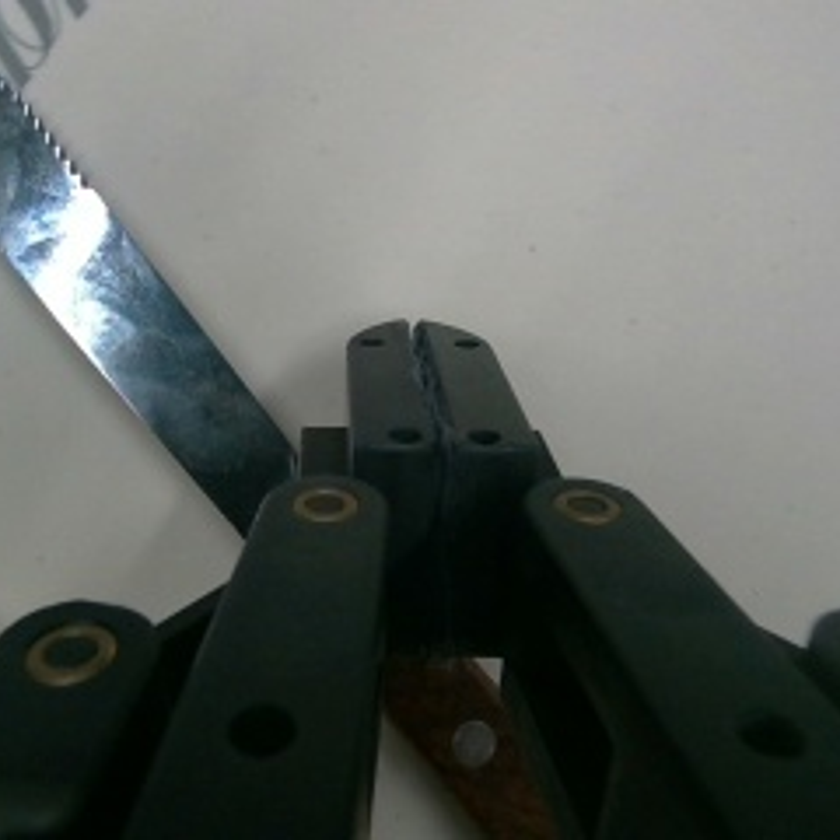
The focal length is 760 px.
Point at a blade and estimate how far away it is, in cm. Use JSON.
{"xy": [64, 243], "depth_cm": 10.7}
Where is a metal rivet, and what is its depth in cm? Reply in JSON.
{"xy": [71, 656], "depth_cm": 5.9}
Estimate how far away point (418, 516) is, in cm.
8.0
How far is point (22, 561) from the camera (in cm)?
10.2
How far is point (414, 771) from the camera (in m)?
0.10
